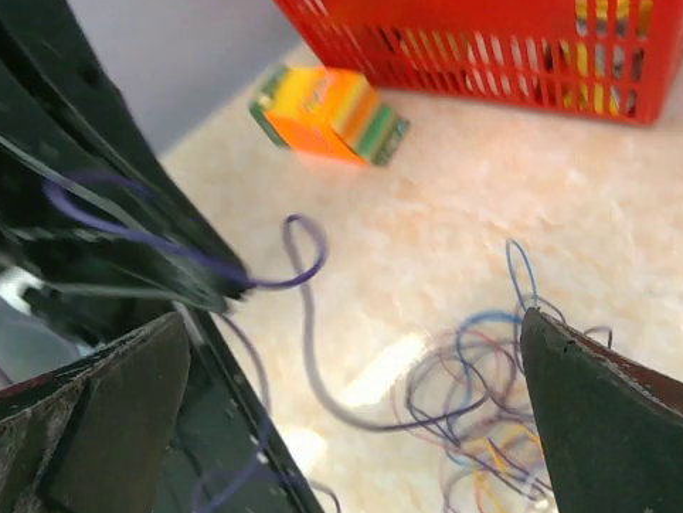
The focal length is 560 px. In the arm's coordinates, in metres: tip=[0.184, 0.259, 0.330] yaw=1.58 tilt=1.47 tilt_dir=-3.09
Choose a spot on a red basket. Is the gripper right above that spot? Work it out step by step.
Red basket: at (547, 6)
Going straight down, the gripper lands at: (509, 509)
Offset right in the image ≈ 0.096 m
Offset up in the image ≈ 0.330 m
Image right, in the arm's axes = (cos(yaw), sin(yaw)) = (cos(1.58), sin(1.58)) = (-0.009, 1.000)
Image up, in the arm's axes = (-sin(yaw), cos(yaw)) = (-1.000, -0.009)
Move = offset right × image right + offset up × image up = 0.096 × (-0.009, 1.000) + 0.330 × (-1.000, -0.009) = (-0.331, 0.093) m
New position = tip + move = (0.184, 0.259) + (-0.331, 0.093) = (-0.147, 0.352) m
Distance to move = √((-0.331)² + 0.093²) = 0.344 m
Lined up (within 0.02 m)? 0.344 ≥ 0.02, so no
